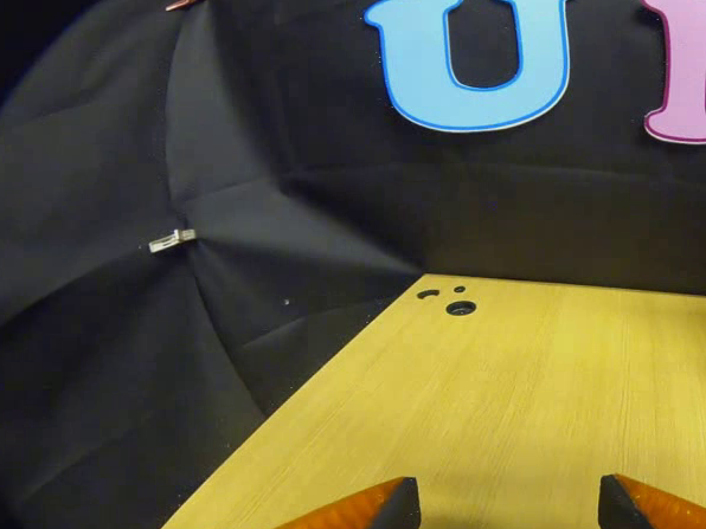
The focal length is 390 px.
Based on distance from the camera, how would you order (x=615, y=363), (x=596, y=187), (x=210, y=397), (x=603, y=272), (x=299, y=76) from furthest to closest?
(x=210, y=397), (x=299, y=76), (x=603, y=272), (x=596, y=187), (x=615, y=363)

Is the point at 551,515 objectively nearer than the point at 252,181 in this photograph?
Yes

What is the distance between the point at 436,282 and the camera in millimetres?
785

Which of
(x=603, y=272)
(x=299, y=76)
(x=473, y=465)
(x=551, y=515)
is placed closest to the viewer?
(x=551, y=515)

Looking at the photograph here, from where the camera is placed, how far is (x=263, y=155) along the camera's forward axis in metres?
0.77

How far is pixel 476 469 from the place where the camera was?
30.7 cm

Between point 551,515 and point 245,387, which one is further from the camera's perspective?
point 245,387

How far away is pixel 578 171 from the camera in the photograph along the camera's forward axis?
0.48m

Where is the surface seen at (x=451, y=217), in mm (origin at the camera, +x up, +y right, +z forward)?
(97, 171, 654)

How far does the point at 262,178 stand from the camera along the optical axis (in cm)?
78.1

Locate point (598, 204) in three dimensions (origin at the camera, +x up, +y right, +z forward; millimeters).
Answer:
(120, 364, 488)

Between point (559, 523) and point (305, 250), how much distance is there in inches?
27.95

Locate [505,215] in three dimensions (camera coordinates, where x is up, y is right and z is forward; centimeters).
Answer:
(9.8, 24.9, 59.7)

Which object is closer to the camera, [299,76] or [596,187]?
[596,187]

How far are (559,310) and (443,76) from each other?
0.48m

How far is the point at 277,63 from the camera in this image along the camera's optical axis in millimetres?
659

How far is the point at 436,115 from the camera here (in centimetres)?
55.1

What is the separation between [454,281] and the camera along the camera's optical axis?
0.77 metres

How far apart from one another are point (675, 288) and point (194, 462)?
3.401ft

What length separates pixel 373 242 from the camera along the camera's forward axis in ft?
2.57

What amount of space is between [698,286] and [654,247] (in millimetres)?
126

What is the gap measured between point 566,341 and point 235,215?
0.68m

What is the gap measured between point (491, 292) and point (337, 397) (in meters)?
0.38
